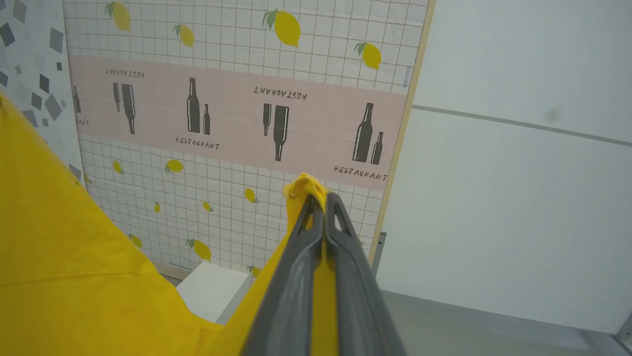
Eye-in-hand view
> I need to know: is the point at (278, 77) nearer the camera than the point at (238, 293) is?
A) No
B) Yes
B)
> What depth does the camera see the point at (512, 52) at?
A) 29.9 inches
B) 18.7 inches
A)
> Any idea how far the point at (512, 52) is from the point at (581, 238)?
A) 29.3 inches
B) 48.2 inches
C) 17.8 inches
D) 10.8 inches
A)
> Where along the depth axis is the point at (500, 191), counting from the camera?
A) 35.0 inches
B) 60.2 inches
A)
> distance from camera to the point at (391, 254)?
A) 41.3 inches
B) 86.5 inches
A)
